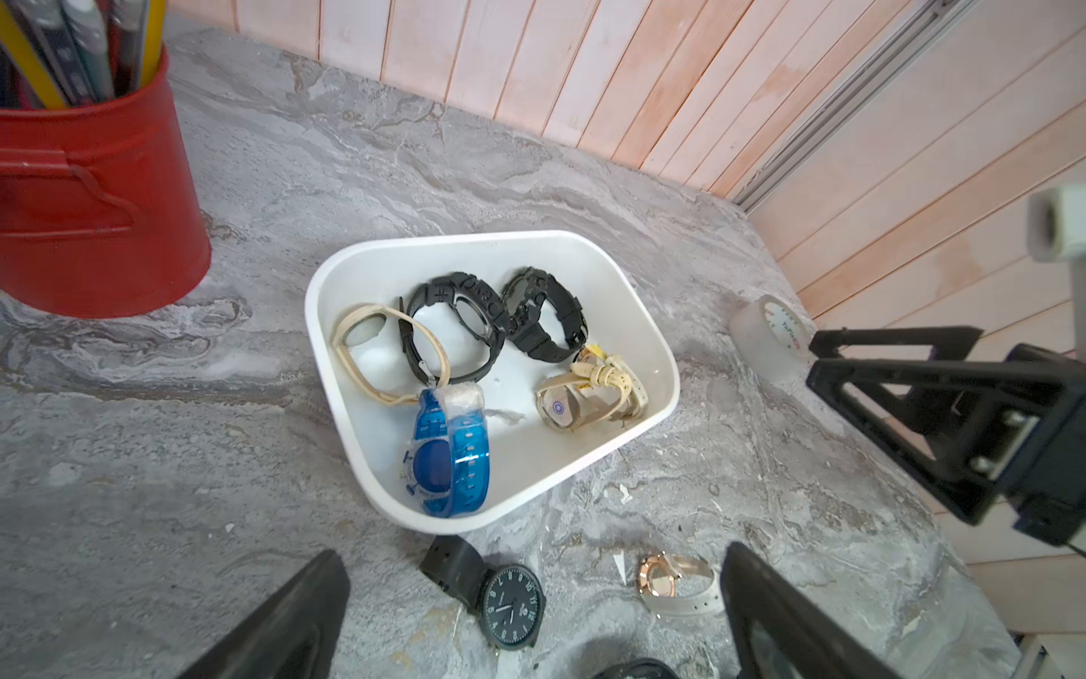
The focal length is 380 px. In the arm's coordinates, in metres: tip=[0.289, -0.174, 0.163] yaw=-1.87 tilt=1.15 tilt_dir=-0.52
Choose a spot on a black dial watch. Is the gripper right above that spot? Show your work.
Black dial watch: pixel (512, 606)
Where the gripper would land: (411, 607)
Error right in the picture ≈ 0.055 m
Error up in the picture ≈ 0.001 m
Picture right, in the arm's axes = (cos(yaw), sin(yaw)) = (cos(-1.87), sin(-1.87)) = (-0.295, -0.956)
Picture up, in the arm's axes = (-sin(yaw), cos(yaw)) = (0.956, -0.295)
Move = error right · picture right + error up · picture up = 0.055 · (-0.295, -0.956) + 0.001 · (0.956, -0.295) = (-0.015, -0.053) m
Target = tip + move = (0.289, -0.174) + (-0.015, -0.053) = (0.274, -0.227) m
Distance to move = √((-0.015)² + (-0.053)²) = 0.055 m
Lined up (within 0.02 m)? 0.055 ≥ 0.02, so no
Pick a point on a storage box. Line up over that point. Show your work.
Storage box: pixel (459, 240)
Where the gripper would land: (411, 607)
Error right in the picture ≈ -0.018 m, ignoring height (the point only appears right of the landing spot because of the viewpoint)
Error up in the picture ≈ 0.191 m
Picture right, in the arm's axes = (cos(yaw), sin(yaw)) = (cos(-1.87), sin(-1.87)) = (-0.295, -0.956)
Picture up, in the arm's axes = (-sin(yaw), cos(yaw)) = (0.956, -0.295)
Move = error right · picture right + error up · picture up = -0.018 · (-0.295, -0.956) + 0.191 · (0.956, -0.295) = (0.188, -0.039) m
Target = tip + move = (0.289, -0.174) + (0.188, -0.039) = (0.477, -0.213) m
Distance to move = √(0.188² + (-0.039)²) = 0.192 m
Lined up before the move (within 0.02 m)? 0.192 ≥ 0.02, so no
